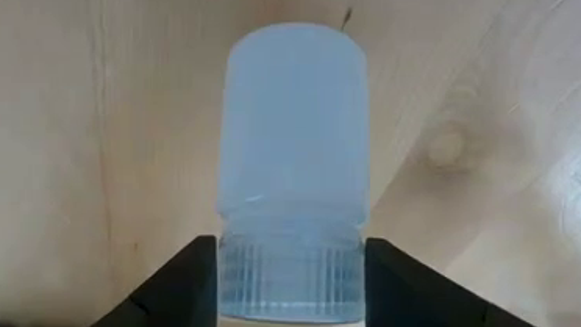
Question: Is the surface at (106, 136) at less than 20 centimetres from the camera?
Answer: Yes.

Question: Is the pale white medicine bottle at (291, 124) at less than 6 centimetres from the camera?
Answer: No.

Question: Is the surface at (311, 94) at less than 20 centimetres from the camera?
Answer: Yes.

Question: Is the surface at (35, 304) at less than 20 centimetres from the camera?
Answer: No.

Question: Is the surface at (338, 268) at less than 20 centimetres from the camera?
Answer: Yes.

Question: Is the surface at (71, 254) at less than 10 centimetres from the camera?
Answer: No.

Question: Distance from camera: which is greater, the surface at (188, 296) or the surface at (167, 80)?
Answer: surface at (167, 80)

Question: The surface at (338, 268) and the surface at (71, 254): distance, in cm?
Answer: 15.1

